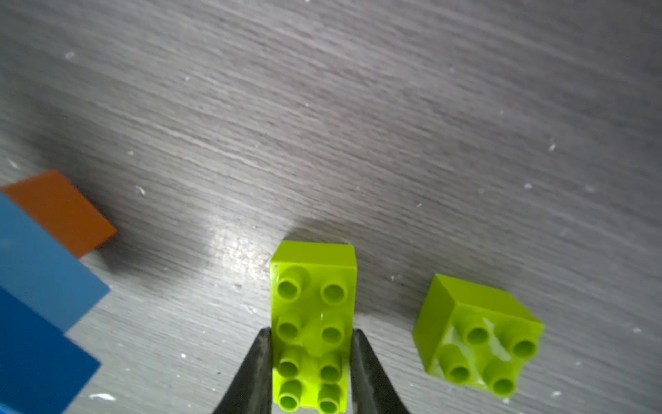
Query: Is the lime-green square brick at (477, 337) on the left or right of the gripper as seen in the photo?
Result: Right.
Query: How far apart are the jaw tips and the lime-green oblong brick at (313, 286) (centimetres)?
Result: Approx. 3.1 cm.
